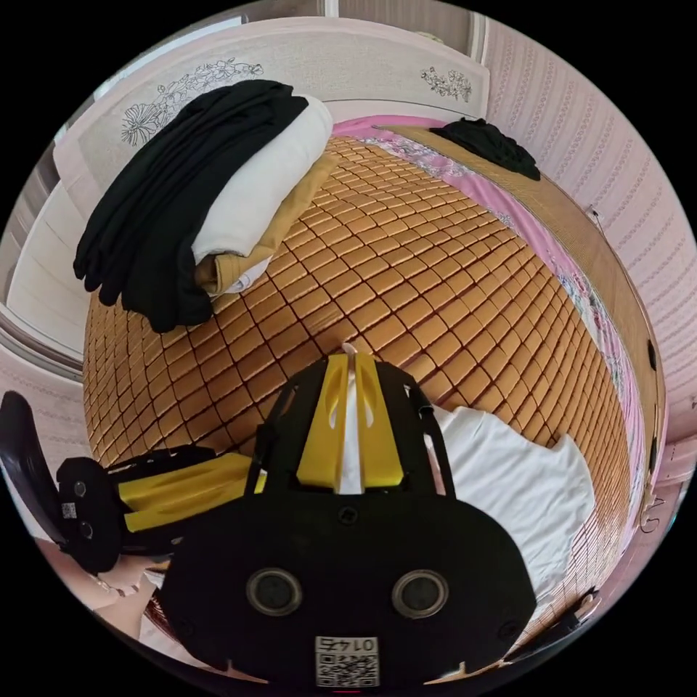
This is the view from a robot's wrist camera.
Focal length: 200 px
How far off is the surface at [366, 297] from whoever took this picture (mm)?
226 mm
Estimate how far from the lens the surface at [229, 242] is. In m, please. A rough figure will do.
0.17 m
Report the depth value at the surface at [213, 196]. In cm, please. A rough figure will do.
14 cm
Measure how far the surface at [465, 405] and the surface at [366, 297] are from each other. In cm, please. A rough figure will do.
16 cm
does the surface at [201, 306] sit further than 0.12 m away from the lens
Yep
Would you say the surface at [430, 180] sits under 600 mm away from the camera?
Yep
